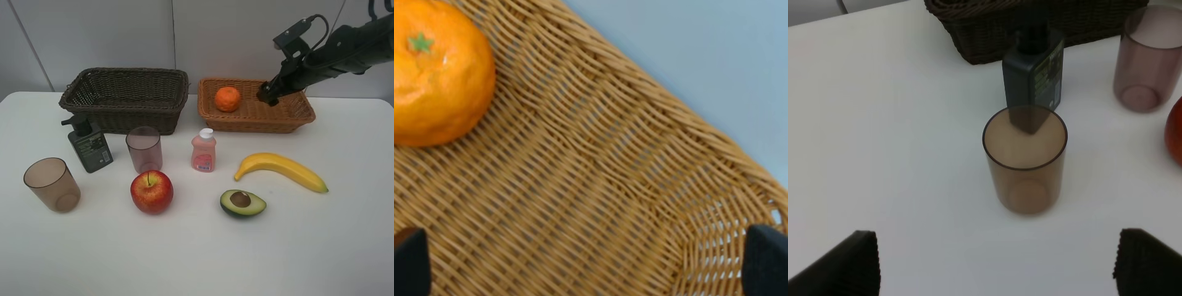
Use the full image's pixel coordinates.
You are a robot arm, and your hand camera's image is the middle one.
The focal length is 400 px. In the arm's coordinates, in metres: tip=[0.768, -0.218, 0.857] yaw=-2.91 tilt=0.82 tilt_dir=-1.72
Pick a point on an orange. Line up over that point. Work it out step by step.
Orange: at (426, 69)
Spot straight below the gripper: (502, 271)
Error right in the image ≈ -0.053 m
Error up in the image ≈ 0.083 m
Image right, in the arm's axes = (cos(yaw), sin(yaw)) = (cos(-2.91), sin(-2.91)) = (-0.973, -0.230)
Image up, in the arm's axes = (-sin(yaw), cos(yaw)) = (0.230, -0.973)
Move = error right × image right + error up × image up = -0.053 × (-0.973, -0.230) + 0.083 × (0.230, -0.973) = (0.071, -0.069) m
New position = tip + move = (0.768, -0.218) + (0.071, -0.069) = (0.839, -0.287) m
Distance to move = √(0.071² + (-0.069)²) = 0.099 m
Already lined up (within 0.02 m)? 0.099 ≥ 0.02, so no
